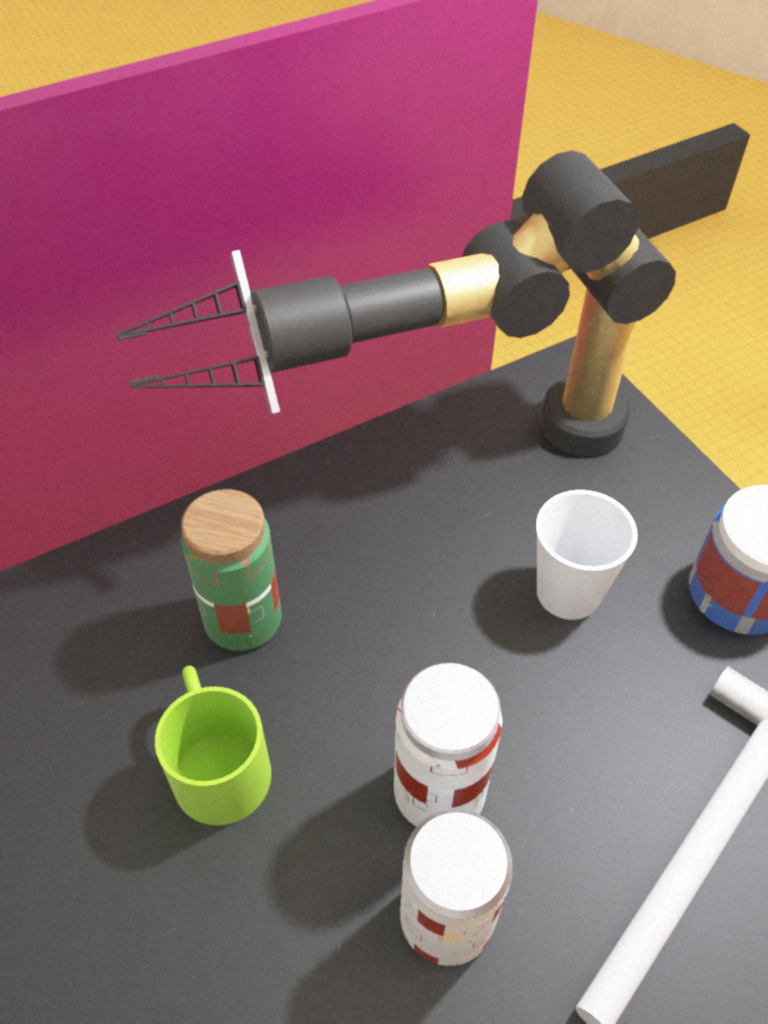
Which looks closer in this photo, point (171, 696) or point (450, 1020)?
point (450, 1020)

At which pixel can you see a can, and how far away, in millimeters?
(453, 885), 574 millimeters

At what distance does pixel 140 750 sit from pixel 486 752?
29.1cm

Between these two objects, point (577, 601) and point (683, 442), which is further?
point (683, 442)

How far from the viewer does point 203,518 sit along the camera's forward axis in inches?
28.20

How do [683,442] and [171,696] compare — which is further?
[683,442]

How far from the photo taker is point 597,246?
73.3 cm

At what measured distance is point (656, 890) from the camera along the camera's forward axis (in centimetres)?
67.1

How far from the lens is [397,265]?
3.520 ft

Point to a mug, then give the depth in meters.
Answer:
[213, 751], 0.750 meters

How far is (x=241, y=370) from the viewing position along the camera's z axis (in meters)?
1.065

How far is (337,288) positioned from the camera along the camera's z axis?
705 mm

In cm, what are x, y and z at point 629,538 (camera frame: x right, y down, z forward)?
(19.8, 2.1, 77.8)

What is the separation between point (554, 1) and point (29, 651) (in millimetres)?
2966

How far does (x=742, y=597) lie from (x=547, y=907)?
29.0 centimetres

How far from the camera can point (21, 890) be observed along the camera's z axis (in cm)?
68.9

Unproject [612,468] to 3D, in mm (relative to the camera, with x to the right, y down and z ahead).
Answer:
(222, -42, 935)

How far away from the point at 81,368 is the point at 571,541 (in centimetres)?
50.5

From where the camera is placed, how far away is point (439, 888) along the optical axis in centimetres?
57.3
